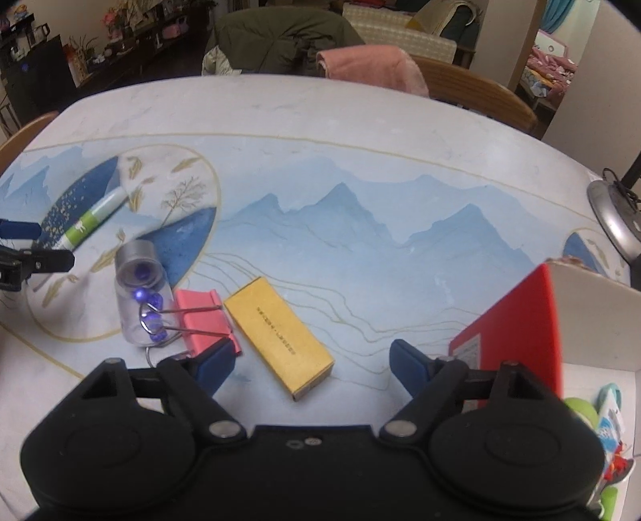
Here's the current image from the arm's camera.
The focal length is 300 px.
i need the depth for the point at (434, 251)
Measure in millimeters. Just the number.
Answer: 239
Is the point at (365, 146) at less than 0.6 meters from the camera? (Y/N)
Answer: Y
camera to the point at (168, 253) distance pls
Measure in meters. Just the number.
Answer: 0.230
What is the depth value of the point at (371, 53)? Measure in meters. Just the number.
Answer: 0.402
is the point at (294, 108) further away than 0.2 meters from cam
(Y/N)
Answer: Y
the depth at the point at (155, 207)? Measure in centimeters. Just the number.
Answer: 25.5
